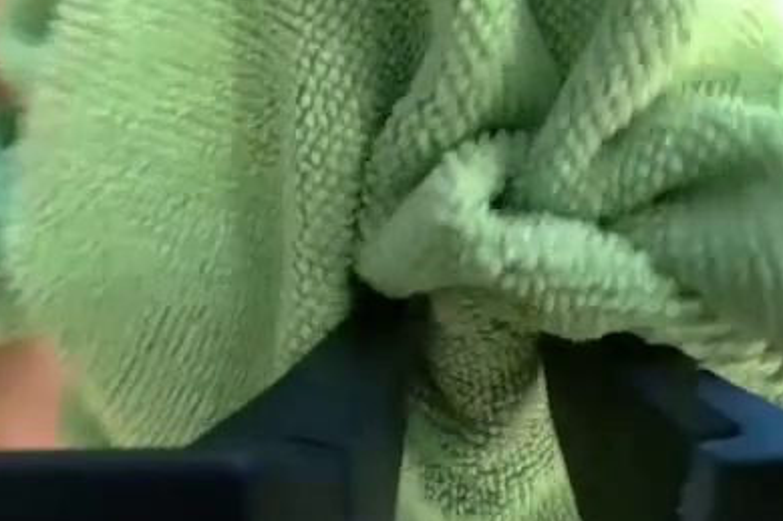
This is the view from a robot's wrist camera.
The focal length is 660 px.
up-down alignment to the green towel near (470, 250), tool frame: 0.03 m up
